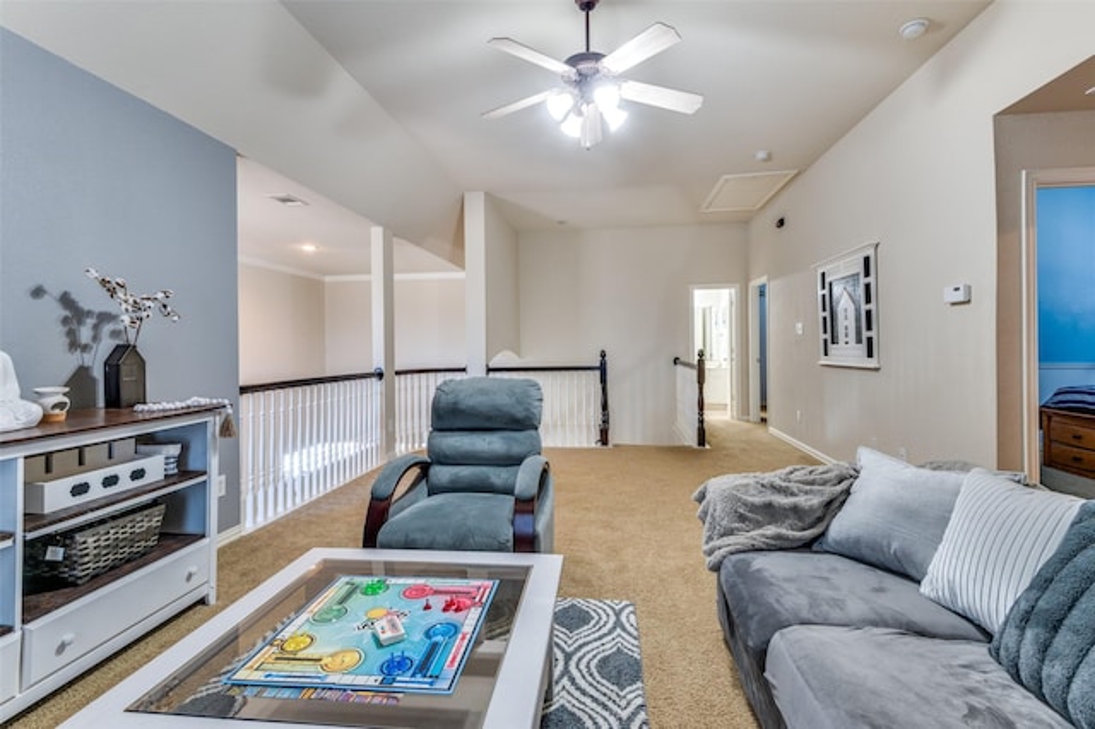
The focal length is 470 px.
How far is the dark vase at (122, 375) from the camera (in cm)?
208.0
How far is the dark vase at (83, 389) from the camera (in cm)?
207.6
